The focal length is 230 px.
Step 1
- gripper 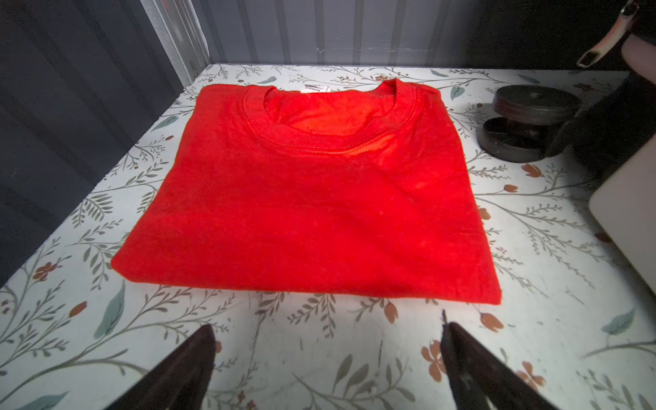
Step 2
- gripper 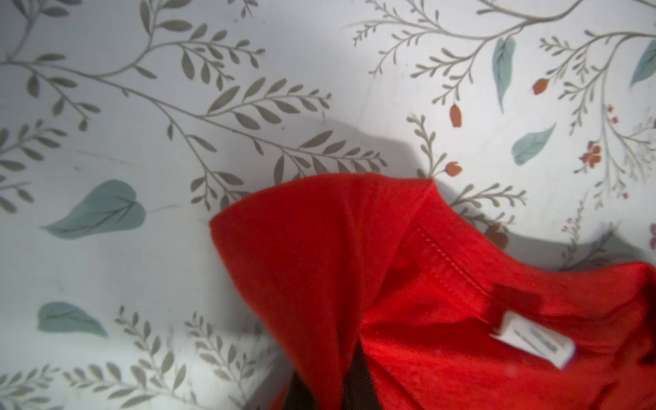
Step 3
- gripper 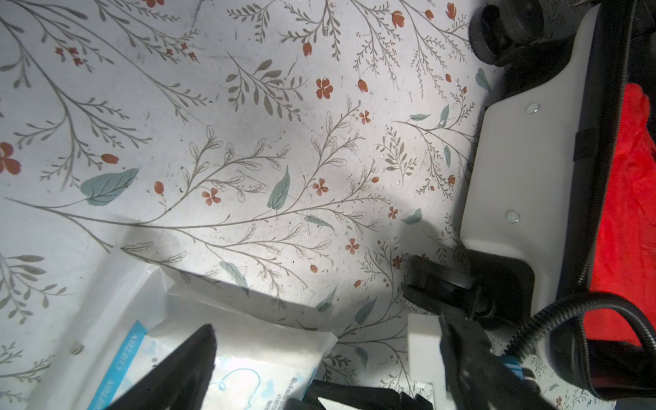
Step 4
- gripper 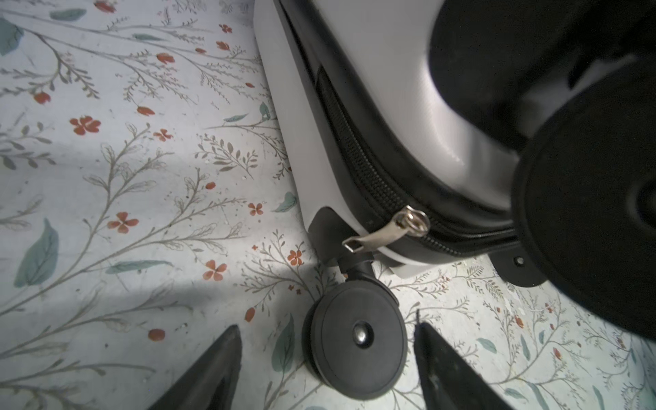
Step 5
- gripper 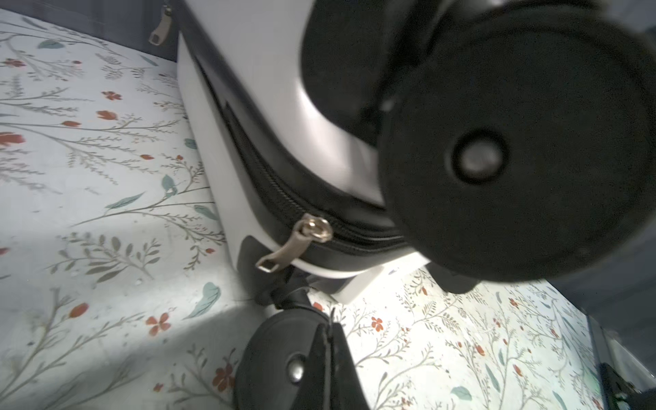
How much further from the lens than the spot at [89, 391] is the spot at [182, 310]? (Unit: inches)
1.6 in.
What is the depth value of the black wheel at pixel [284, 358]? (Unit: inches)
4.5 in.
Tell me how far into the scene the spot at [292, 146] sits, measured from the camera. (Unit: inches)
3.4 in.
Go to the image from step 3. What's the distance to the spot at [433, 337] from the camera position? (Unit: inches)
5.1 in.
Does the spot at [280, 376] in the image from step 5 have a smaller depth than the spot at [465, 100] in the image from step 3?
Yes.
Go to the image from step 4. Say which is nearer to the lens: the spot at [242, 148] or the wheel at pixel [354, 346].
The wheel at pixel [354, 346].
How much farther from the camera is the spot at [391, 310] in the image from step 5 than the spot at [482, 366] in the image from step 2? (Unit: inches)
5.2 in.
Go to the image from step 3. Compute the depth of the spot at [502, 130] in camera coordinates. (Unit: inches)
9.6 in.
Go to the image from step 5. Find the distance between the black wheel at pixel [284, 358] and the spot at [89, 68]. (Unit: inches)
14.5 in.
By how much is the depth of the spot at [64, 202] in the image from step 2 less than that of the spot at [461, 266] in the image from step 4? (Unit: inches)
7.4 in.
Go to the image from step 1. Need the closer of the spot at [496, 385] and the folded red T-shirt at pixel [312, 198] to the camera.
The spot at [496, 385].
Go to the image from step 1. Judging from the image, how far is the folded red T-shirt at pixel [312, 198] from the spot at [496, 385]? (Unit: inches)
5.1 in.
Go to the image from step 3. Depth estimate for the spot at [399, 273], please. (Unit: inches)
9.7 in.
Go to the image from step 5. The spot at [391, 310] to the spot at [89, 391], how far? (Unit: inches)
8.7 in.
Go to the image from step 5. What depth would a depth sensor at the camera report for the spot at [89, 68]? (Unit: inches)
10.5 in.
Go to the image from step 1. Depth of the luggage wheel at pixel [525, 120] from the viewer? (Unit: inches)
7.1 in.
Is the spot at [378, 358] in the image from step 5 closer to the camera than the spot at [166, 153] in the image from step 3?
No.
